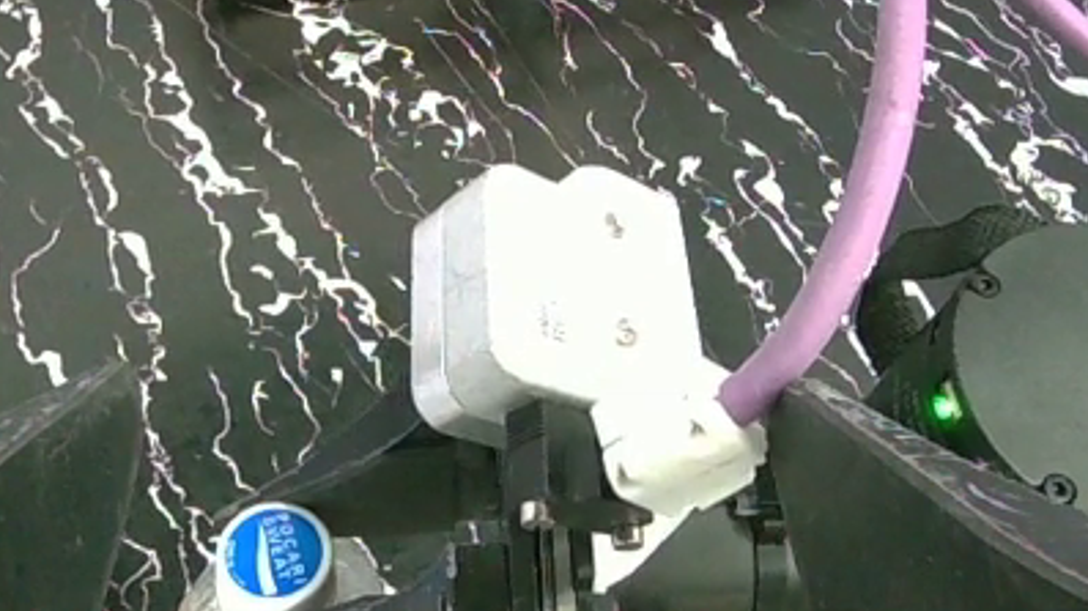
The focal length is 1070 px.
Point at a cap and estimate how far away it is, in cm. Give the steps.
Position in the image: (278, 552)
Endpoints: (217, 567), (332, 567)
Size in the image = 332 - 217 = 115 px
Real size: about 2.9 cm
Distance from the camera = focal length * real size / size in the image = 1070 * 2.9 / 115 = 27.0 cm
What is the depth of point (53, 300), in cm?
52.4
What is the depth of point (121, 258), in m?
0.540
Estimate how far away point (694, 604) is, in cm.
23.2
